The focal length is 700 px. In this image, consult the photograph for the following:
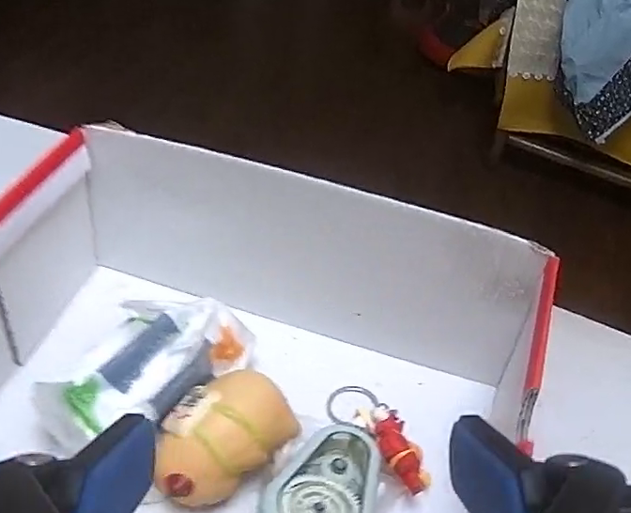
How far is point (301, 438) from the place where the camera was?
1.227 ft

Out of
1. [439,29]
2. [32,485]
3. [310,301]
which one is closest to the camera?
[32,485]

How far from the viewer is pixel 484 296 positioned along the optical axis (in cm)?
37.6

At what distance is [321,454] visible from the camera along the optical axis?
0.332m

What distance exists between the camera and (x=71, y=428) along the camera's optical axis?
31.1 cm

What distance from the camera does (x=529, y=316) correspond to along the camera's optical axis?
0.364 meters

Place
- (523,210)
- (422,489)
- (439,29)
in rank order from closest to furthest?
(422,489) < (523,210) < (439,29)

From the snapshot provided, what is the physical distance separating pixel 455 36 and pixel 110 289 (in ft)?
7.369

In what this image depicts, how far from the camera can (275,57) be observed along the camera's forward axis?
93.95 inches

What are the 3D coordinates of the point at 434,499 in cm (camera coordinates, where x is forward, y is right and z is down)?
(35.4, 6.4, 12.9)

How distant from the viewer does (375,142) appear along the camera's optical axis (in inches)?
79.71

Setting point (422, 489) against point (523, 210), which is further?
point (523, 210)

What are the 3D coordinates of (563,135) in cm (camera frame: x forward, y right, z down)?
(179.0, 67.1, -32.6)

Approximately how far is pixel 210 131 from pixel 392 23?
3.676ft

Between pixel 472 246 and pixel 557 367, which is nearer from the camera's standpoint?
pixel 472 246

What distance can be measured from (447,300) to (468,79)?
85.60 inches

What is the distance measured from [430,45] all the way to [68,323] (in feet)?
7.369

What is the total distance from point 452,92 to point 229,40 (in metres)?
0.829

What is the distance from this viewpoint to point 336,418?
38.8 cm

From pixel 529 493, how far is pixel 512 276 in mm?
277

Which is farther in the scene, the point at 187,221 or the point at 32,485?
the point at 187,221

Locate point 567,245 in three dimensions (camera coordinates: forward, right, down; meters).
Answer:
(1.723, 0.649, -0.029)

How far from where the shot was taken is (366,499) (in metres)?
0.310
